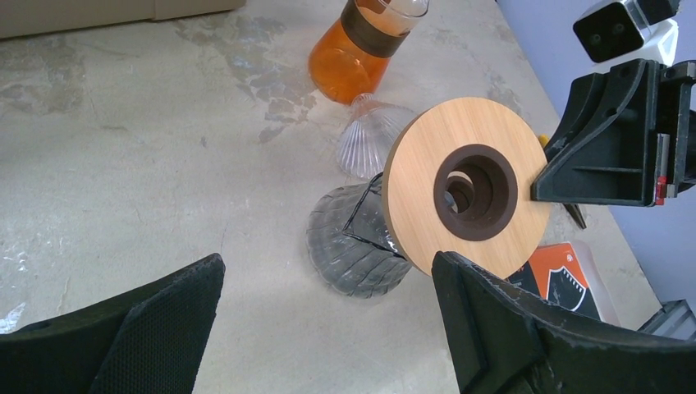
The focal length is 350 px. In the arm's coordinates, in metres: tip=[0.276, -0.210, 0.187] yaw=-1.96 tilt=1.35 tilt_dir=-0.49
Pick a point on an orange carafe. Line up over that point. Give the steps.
Orange carafe: at (351, 53)
Going straight down, the gripper lands at: (252, 318)
Offset right in the image ≈ 0.053 m
Offset up in the image ≈ 0.258 m
Image right, in the arm's axes = (cos(yaw), sin(yaw)) = (cos(-1.96), sin(-1.96)) = (-0.379, -0.925)
Image up, in the arm's axes = (-sin(yaw), cos(yaw)) = (0.925, -0.379)
Move = offset right × image right + offset up × image up = 0.053 × (-0.379, -0.925) + 0.258 × (0.925, -0.379) = (0.219, -0.147) m
New position = tip + move = (0.276, -0.210) + (0.219, -0.147) = (0.495, -0.357) m
Distance to move = √(0.219² + (-0.147)²) = 0.264 m
Lined up before the move (within 0.02 m)? 0.264 ≥ 0.02, so no
